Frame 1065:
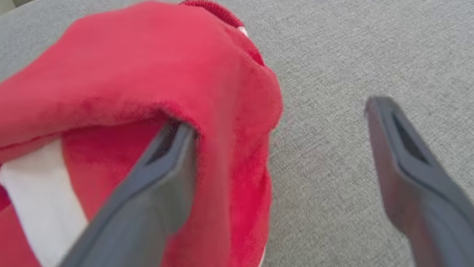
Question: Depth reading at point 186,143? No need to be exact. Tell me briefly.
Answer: Point 186,143 is at a depth of 9 cm.

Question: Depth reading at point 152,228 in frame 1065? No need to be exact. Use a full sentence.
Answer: The distance between the lens and point 152,228 in frame 1065 is 8 cm.

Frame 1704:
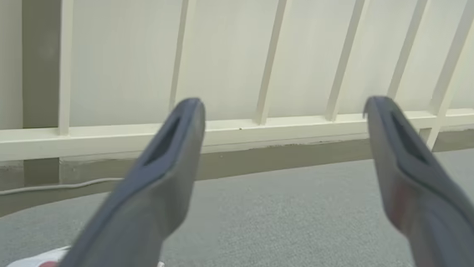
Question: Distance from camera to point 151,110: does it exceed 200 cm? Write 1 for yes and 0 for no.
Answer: 0

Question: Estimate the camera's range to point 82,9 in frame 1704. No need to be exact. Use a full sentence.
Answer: Seen from the camera, point 82,9 in frame 1704 lies at a depth of 76 cm.

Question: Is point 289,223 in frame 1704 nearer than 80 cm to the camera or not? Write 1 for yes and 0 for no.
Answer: 1

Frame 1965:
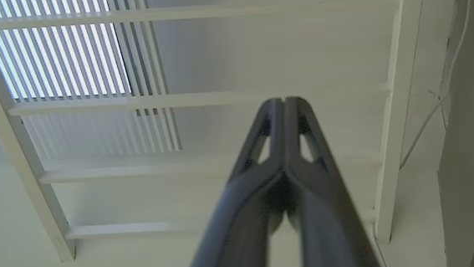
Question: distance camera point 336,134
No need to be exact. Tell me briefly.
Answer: Point 336,134 is at a depth of 118 cm.

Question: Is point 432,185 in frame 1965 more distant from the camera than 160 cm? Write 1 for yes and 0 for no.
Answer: 0

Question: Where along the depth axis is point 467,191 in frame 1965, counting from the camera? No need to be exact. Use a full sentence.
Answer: Point 467,191 in frame 1965 has a depth from the camera of 91 cm.

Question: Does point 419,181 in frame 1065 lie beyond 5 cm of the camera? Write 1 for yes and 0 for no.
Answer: 1

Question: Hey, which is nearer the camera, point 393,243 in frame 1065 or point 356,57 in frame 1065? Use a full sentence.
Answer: Between point 393,243 in frame 1065 and point 356,57 in frame 1065, the one closer to the camera is point 393,243 in frame 1065.

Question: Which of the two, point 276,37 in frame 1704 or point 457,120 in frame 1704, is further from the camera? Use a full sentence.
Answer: Between point 276,37 in frame 1704 and point 457,120 in frame 1704, the greater distance from the camera belongs to point 457,120 in frame 1704.

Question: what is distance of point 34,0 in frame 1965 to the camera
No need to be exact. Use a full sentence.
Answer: The camera is separated from point 34,0 in frame 1965 by 89 cm.

